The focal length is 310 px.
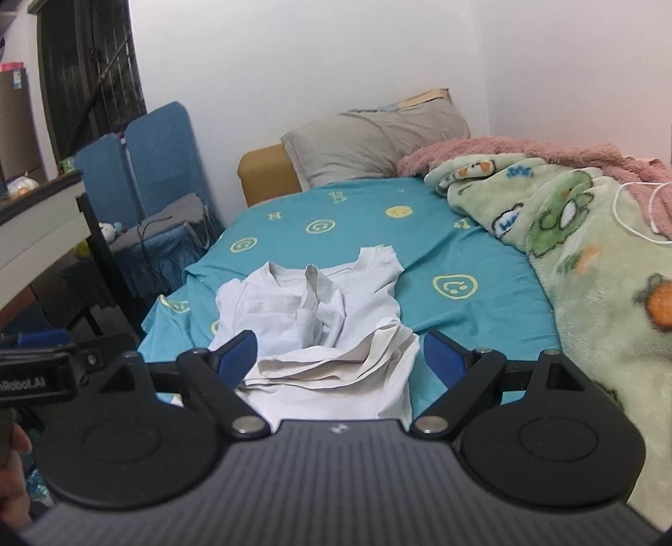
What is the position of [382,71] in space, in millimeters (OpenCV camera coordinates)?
(167, -771, 1102)

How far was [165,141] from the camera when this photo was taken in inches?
46.78

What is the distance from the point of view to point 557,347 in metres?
0.307

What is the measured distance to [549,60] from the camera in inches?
25.23

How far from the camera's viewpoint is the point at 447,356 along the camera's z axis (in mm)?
109

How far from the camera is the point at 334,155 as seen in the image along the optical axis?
1.043m

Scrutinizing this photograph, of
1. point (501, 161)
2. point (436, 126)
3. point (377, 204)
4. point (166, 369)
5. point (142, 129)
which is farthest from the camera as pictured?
point (142, 129)

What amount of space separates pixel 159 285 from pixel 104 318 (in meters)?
0.637

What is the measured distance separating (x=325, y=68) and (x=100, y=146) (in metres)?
1.165

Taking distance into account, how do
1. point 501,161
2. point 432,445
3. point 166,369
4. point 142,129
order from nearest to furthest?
point 432,445 < point 166,369 < point 501,161 < point 142,129

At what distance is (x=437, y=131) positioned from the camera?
103.0 centimetres

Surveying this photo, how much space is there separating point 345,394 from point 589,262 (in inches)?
11.96

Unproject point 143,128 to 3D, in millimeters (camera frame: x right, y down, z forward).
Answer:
(-920, -612, 1146)

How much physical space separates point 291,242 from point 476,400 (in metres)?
0.675

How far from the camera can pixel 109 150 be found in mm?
1163

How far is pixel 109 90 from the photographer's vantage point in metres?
1.132

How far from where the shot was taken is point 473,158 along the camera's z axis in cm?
68.4

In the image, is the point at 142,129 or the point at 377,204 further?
the point at 142,129

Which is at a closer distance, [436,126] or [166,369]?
[166,369]

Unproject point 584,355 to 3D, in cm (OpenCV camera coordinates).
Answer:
(23.3, 9.1, 22.3)

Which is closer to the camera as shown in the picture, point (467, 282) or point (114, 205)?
point (467, 282)

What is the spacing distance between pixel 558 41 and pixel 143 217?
1.823m

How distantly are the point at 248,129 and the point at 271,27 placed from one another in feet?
1.525
